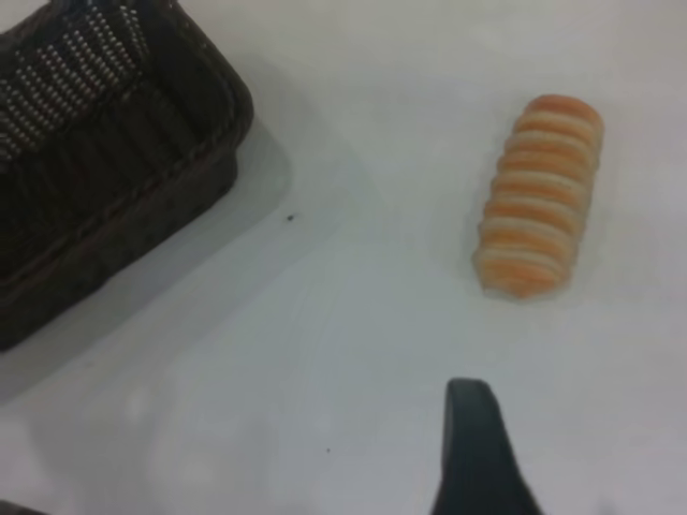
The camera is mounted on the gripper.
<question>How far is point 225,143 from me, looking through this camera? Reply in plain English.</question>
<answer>That's 424 millimeters.</answer>
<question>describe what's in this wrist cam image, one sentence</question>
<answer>A ridged, orange-brown bread-like item lies on a pale surface with a dark woven basket at the upper left and a dark gripper finger at the bottom edge.</answer>
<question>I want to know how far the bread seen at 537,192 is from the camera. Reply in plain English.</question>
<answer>Somewhere near 421 millimeters.</answer>
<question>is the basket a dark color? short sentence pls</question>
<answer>Yes, the basket is dark.</answer>
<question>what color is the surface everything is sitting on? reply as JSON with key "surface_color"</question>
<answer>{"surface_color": "white"}</answer>
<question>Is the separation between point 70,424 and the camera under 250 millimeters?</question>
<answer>No</answer>
